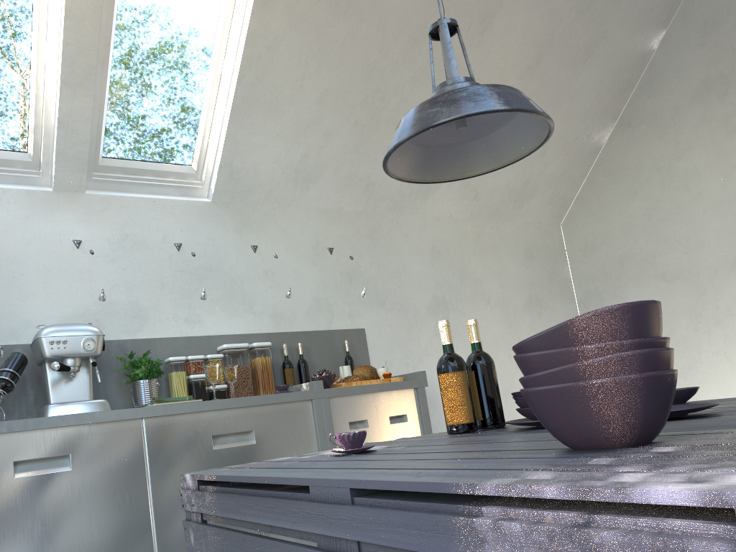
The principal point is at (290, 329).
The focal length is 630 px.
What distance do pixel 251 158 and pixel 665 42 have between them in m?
3.50

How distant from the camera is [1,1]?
312cm

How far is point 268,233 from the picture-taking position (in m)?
4.25

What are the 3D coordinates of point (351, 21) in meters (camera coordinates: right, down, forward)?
(0.39, -1.84, 3.76)

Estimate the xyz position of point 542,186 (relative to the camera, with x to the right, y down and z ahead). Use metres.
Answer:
(2.17, -1.22, 5.37)

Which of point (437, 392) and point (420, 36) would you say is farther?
point (437, 392)

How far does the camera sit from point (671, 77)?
4880 mm

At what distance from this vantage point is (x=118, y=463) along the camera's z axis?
9.71 feet

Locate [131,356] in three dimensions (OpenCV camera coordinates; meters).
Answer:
(-0.92, 0.15, 3.63)

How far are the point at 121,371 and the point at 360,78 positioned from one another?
7.78 ft

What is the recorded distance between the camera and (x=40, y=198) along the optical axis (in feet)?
11.7

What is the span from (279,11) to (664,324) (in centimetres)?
380

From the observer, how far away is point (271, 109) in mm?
3881

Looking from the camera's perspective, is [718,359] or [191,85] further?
[718,359]

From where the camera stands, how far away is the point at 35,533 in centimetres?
273

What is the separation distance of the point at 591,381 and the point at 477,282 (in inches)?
173

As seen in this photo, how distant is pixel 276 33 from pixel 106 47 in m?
0.96

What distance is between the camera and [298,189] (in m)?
4.32

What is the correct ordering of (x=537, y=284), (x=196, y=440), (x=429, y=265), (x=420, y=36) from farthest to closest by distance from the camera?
(x=537, y=284)
(x=429, y=265)
(x=420, y=36)
(x=196, y=440)

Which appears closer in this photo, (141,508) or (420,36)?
(141,508)

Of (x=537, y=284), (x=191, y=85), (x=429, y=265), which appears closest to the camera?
(x=191, y=85)

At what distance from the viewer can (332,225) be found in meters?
4.53

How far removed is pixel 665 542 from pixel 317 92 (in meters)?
3.79
